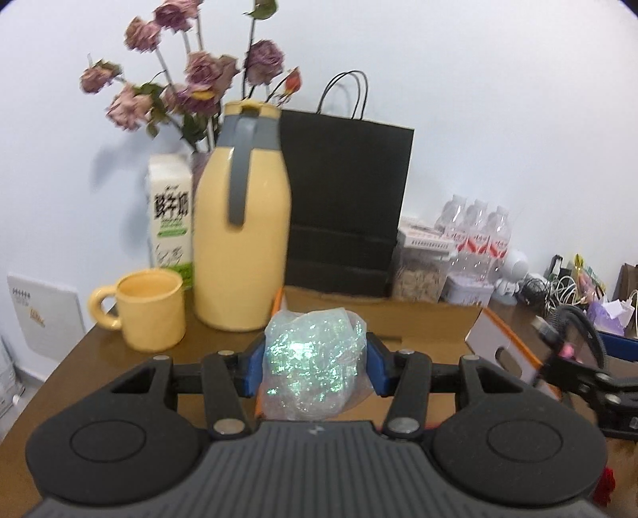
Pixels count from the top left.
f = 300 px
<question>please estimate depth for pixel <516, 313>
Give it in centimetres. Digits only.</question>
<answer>58.1</answer>
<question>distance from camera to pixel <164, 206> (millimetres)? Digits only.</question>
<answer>421</answer>
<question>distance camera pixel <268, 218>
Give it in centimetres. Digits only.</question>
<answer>36.8</answer>
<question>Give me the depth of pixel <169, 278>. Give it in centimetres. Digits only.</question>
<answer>37.4</answer>
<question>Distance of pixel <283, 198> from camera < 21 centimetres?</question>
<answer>no</answer>
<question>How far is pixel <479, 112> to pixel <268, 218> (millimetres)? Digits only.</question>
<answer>541</answer>
